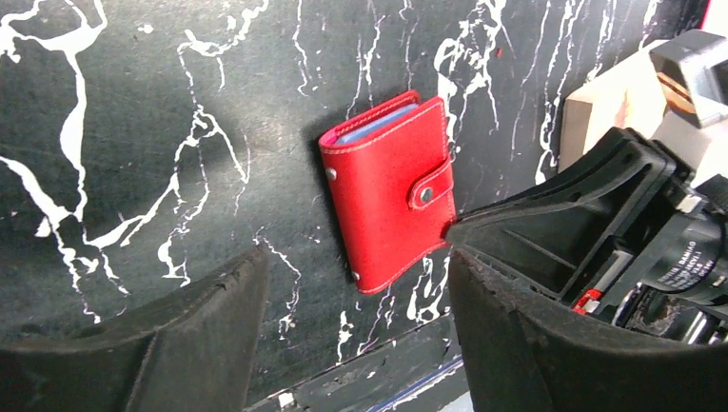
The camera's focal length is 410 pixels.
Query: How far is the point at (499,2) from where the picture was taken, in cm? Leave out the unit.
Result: 25.7
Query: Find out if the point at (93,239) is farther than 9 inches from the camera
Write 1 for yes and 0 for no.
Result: 0
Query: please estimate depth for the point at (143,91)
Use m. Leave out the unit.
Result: 0.154
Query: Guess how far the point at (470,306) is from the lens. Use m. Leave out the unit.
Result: 0.112
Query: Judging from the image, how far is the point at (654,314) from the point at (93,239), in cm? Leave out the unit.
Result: 48.2
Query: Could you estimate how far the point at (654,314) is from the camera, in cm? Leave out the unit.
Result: 41.2
